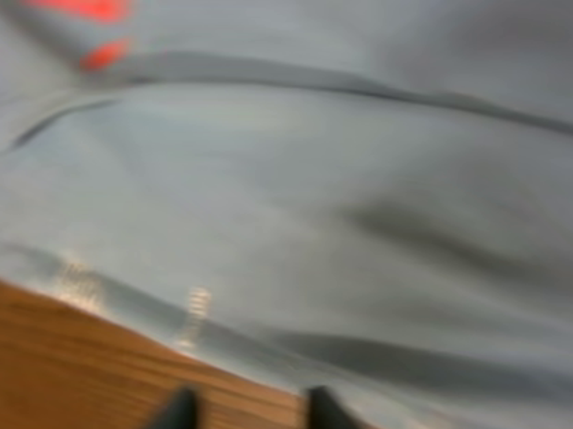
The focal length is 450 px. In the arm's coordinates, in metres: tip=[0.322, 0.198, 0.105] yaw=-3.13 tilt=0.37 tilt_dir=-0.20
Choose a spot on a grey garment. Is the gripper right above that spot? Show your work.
Grey garment: at (357, 192)
Going straight down, the gripper lands at: (345, 243)
Error right in the picture ~ 0.003 m
Error up in the picture ~ 0.022 m
Picture right, in the arm's axes = (cos(yaw), sin(yaw)) = (cos(-3.13), sin(-3.13)) = (-1.000, -0.012)
Picture up, in the arm's axes = (-sin(yaw), cos(yaw)) = (0.012, -1.000)
Move = error right * picture right + error up * picture up = 0.003 * (-1.000, -0.012) + 0.022 * (0.012, -1.000) = (-0.003, -0.022) m
Target = tip + move = (0.322, 0.198) + (-0.003, -0.022) = (0.319, 0.176) m
Length of the move = sqrt((-0.003)**2 + (-0.022)**2) = 0.022 m
Lined up (within 0.02 m)? 0.022 >= 0.02, so no
